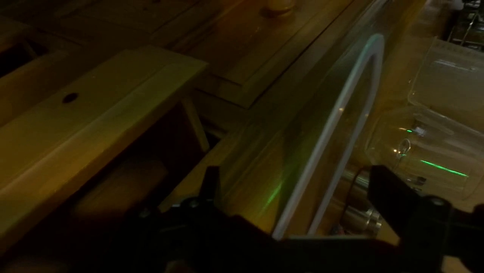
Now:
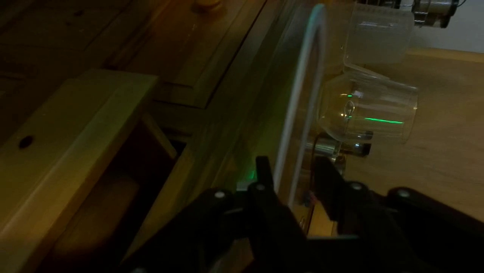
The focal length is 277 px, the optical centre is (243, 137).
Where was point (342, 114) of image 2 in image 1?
[394, 150]
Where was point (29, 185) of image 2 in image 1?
[60, 138]
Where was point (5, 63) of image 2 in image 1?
[82, 33]
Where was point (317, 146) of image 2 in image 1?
[359, 179]
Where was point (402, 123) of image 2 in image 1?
[466, 176]
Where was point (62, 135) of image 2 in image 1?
[104, 99]
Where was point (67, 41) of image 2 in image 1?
[139, 22]
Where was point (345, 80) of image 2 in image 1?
[407, 114]
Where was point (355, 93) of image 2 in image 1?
[416, 129]
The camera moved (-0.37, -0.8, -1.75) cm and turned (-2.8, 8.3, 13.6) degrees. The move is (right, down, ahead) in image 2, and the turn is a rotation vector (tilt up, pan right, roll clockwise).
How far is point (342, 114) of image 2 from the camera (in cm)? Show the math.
Match in image 1: (394, 150)
Lens distortion: small
Without the rotation = (394, 150) rotated by (2.8, -8.3, -13.6) degrees = (343, 107)
Disparity in y = 107 - 114 = -7 px, too small to triangulate
Estimated depth ~ 36.4 cm
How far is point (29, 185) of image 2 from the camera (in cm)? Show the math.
Match in image 1: (60, 138)
Lens distortion: small
Without the rotation = (60, 138) rotated by (2.8, -8.3, -13.6) degrees = (1, 177)
Disparity in x = 1 - 29 = -28 px
Pixels from centre = 1 - 243 = -242 px
Depth = (focal length * move right - pixels from centre * move ahead) / disparity = (277 * (-0.37) - (-242) * (-1.75)) / (-28) = (-102.49 - 423.5) / (-28) = -525.99 / (-28) = 18.8 cm
